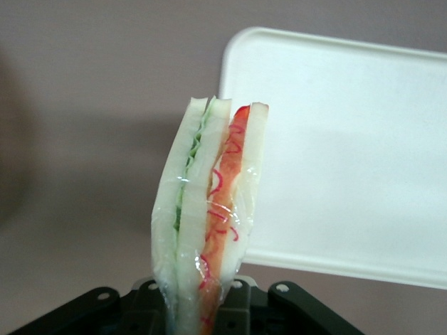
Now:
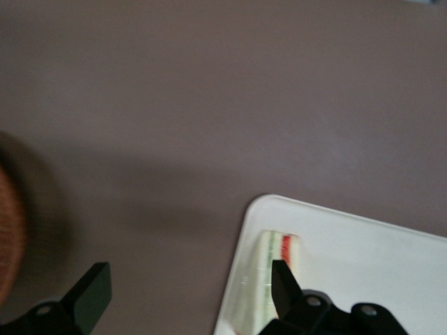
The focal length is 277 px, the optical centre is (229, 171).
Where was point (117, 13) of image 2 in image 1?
out of view
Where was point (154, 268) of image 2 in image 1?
[127, 147]
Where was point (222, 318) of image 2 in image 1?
hidden
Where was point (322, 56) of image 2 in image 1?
out of view
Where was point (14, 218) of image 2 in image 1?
out of view
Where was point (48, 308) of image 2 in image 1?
on the gripper
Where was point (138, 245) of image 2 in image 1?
[103, 121]
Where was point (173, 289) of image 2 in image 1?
[152, 169]
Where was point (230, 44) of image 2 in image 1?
out of view
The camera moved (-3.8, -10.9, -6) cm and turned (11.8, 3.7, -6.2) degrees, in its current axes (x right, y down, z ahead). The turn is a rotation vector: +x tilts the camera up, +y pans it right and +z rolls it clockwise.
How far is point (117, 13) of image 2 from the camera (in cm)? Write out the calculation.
Same point in image 1: out of view, so can't triangulate
Estimated depth ≈ 35.6 cm
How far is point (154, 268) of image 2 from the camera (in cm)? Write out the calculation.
Same point in image 1: (127, 147)
Lens distortion: small
With the camera's turn undone = (127, 147) rotated by (-11.8, -3.7, 6.2) degrees = (106, 192)
Shift in y = 192 - 268 = -76 px
Pixels from centre = 192 - 171 = 21 px
Depth = (focal length × move down - pixels from centre × move ahead) / shift = (277 × (-10.9) - 21 × (-6)) / (-76) = (-3019.3 - (-126)) / (-76) = -2893.3 / (-76) = 38.1 cm
